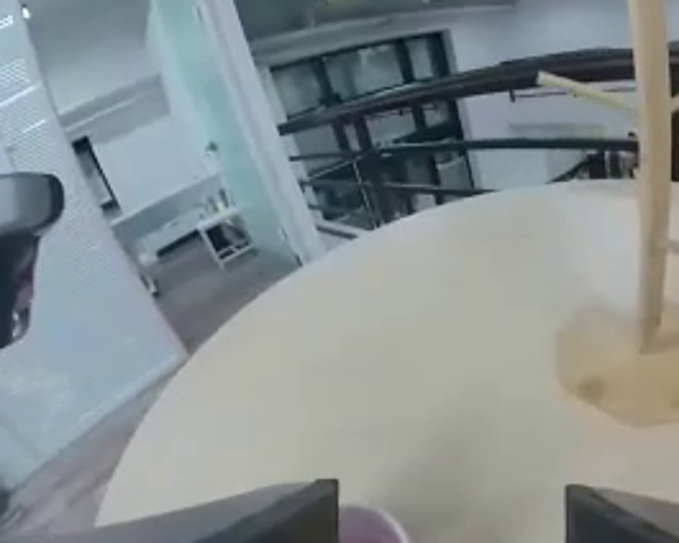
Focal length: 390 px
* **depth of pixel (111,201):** 5.02 metres
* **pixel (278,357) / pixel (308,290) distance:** 0.16 metres
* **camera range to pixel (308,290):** 0.65 metres
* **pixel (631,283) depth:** 0.35 metres
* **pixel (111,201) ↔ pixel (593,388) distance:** 5.82 metres
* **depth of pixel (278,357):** 0.51 metres
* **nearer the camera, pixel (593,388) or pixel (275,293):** pixel (593,388)
